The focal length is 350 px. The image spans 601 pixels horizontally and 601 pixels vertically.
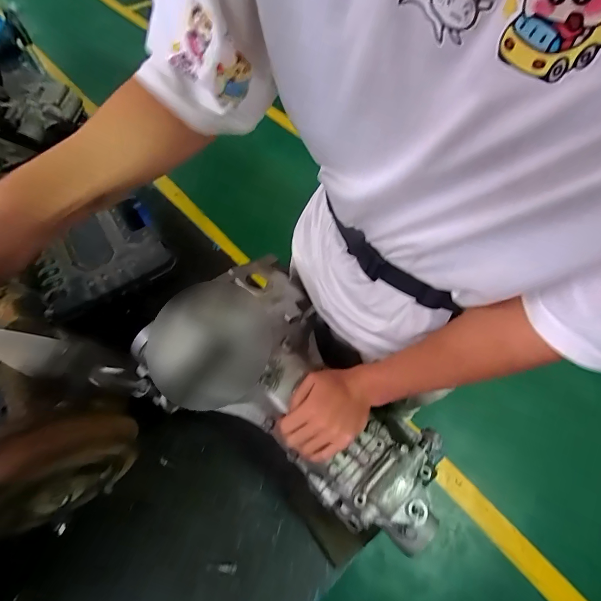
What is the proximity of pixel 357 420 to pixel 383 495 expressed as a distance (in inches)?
3.37

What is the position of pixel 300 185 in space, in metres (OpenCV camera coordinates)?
(-0.001, -0.518, 1.552)

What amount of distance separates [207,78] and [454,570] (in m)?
1.44

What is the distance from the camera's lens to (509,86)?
176 mm

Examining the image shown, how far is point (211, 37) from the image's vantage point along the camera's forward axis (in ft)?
0.88

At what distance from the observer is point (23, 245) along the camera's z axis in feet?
0.78

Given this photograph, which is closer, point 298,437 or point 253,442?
point 298,437

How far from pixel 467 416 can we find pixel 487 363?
1158 mm

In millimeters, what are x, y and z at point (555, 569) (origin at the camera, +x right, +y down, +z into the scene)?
(804, 850, 1093)

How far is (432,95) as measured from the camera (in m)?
0.21

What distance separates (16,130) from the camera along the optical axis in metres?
1.04

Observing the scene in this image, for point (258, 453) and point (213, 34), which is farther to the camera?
point (258, 453)

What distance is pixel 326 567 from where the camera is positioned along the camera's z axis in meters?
0.53

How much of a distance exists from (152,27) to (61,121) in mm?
1036

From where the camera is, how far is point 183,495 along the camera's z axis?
591mm

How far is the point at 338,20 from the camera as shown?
0.22 metres

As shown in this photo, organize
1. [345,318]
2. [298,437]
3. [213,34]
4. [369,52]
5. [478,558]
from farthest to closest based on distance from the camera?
[478,558], [345,318], [298,437], [213,34], [369,52]

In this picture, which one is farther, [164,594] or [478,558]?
[478,558]

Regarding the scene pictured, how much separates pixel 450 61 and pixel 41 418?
1.878 feet

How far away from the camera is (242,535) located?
1.830 ft

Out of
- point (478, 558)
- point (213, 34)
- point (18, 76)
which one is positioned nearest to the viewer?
point (213, 34)

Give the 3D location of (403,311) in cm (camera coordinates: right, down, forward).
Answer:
(12.5, 1.3, 41.9)

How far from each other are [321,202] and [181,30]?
0.876ft
